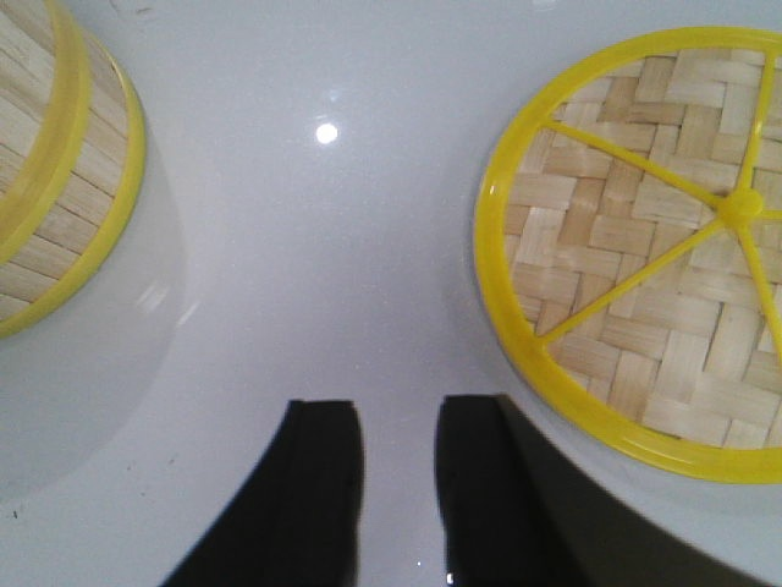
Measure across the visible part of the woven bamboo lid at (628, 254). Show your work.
True size ≈ 20.4 cm
Opposite edges: (628, 42), (628, 453)
Size in pixels = 453 − 42 = 411 px
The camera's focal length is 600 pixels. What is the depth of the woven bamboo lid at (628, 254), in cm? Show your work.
Depth = focal length × true size ÷ size in pixels = 600 × 20.4 ÷ 411 = 29.8 cm
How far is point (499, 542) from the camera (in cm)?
8.0
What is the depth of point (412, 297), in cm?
31.3
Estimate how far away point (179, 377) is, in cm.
31.8
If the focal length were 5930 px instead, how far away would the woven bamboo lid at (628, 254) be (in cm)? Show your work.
Depth = focal length × true size ÷ size in pixels = 5930 × 20.4 ÷ 411 = 294.3 cm
